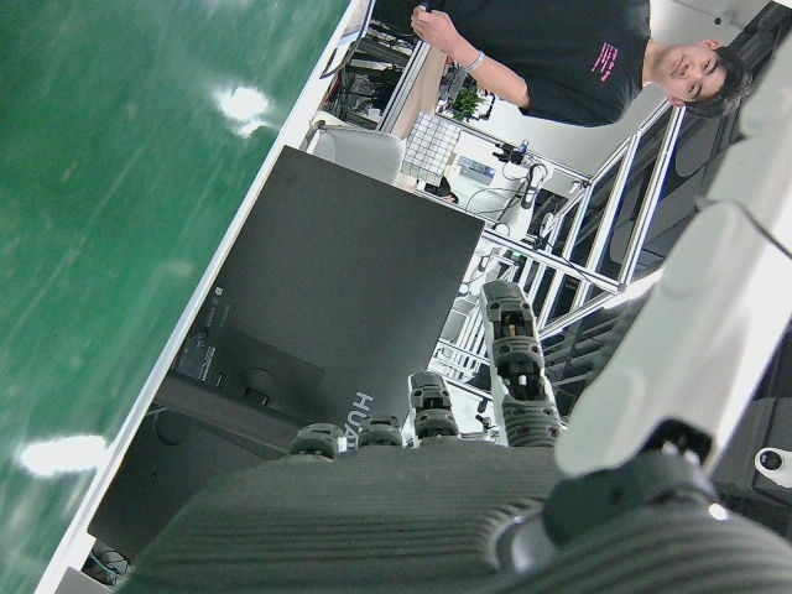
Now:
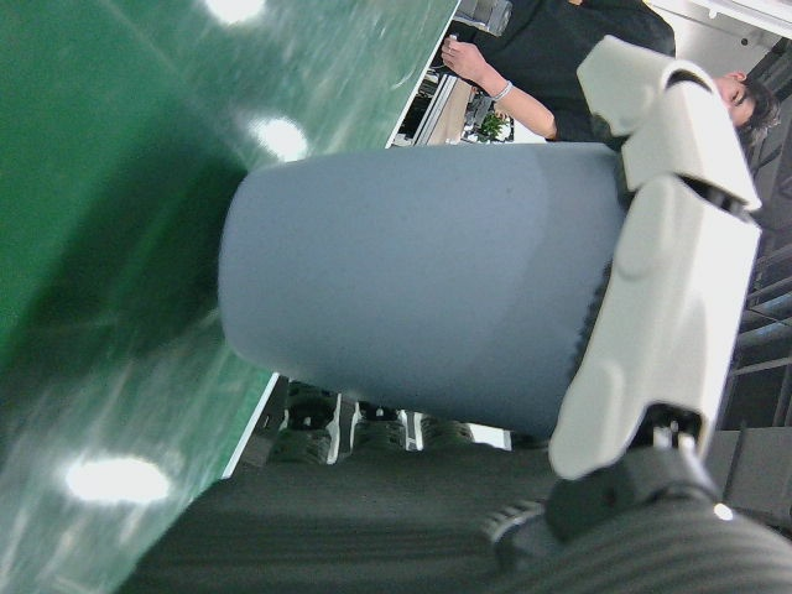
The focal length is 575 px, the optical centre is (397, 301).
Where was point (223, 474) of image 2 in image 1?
[134, 400]
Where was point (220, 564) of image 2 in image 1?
on the gripper
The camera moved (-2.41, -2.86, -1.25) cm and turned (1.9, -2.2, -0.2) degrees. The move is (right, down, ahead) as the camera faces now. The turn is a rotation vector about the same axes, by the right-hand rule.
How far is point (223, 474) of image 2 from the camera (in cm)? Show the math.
Same point in image 1: (134, 400)
Lens distortion: small
Without the rotation = (134, 400) rotated by (-1.9, 2.2, 0.2) degrees = (158, 417)
Parallax in x = 158 − 223 = -65 px
Pixels from centre = 158 − 397 = -239 px
Depth = (focal length × move right − pixels from centre × move ahead) ÷ parallax = (575 × (-2.41) − (-239) × (-1.25)) ÷ (-65) = (-1385.75 − 298.75) ÷ (-65) = -1684.5 ÷ (-65) = 25.9 cm
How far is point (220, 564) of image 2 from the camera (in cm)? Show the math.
Same point in image 1: it moves with the camera, so can't triangulate
Depth ≈ 7.7 cm
